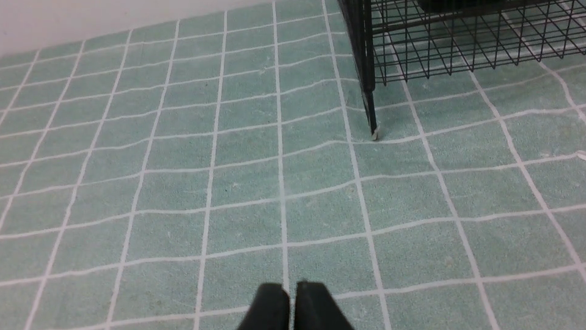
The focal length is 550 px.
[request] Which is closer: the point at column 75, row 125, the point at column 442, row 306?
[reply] the point at column 442, row 306
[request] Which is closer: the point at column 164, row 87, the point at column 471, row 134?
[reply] the point at column 471, row 134
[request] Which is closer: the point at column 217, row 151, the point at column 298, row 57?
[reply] the point at column 217, row 151
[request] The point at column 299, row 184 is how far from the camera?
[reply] 0.349 metres
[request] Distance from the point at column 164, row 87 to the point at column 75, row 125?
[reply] 0.079 metres
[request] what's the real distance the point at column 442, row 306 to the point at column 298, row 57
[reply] 0.267 metres
